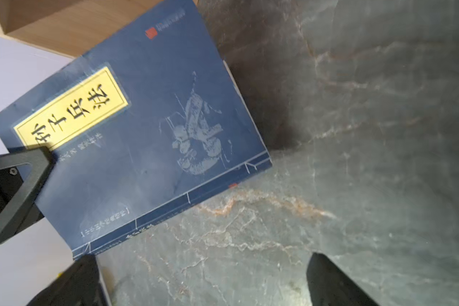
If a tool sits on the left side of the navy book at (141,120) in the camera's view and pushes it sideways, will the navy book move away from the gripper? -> No.
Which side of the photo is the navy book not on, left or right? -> Right.
